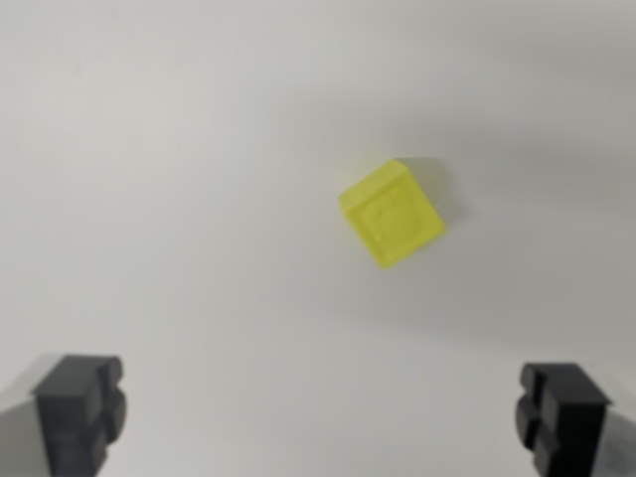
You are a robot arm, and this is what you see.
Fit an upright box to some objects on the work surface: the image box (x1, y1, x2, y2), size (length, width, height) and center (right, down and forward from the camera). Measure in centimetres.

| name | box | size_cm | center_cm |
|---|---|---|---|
| yellow cube | [339, 160, 444, 268] | [5.9, 5.3, 4.9] | [5.2, -2.1, 37.3] |

